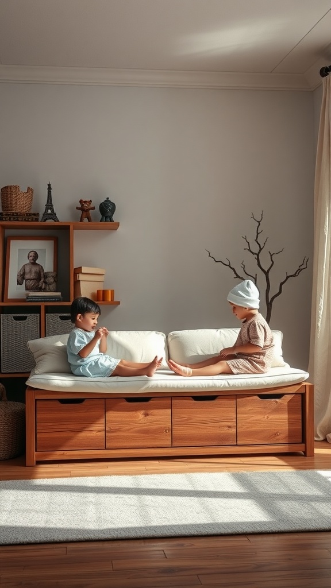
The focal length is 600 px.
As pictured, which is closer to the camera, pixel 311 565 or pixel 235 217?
pixel 311 565

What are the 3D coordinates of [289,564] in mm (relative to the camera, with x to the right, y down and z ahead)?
(419, 914, 2023)

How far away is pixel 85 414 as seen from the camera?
332 centimetres

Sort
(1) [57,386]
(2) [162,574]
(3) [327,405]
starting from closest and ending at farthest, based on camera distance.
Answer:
(2) [162,574], (1) [57,386], (3) [327,405]

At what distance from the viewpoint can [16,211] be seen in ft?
13.4

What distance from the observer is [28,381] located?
3305mm

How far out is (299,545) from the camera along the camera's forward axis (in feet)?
7.14

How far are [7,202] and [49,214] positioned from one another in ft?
0.96

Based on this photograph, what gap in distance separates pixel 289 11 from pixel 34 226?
7.00 feet

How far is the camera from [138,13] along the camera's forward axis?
3525 mm

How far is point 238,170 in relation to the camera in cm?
456

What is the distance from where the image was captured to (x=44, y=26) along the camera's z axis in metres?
3.67

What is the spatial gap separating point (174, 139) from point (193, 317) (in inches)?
53.1

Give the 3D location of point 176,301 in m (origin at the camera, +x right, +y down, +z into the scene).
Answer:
(0.08, 0.05, 4.47)

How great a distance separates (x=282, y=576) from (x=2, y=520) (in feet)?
3.71

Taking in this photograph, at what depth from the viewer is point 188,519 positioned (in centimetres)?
239

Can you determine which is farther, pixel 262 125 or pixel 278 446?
pixel 262 125

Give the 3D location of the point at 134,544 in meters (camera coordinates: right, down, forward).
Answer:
(-0.11, 0.92, 2.20)

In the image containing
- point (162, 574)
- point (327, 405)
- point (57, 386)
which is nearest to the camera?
point (162, 574)

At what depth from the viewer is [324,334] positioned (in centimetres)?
396

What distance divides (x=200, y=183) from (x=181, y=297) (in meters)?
0.87

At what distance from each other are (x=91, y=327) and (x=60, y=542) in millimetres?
1522

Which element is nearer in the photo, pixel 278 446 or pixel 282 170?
pixel 278 446
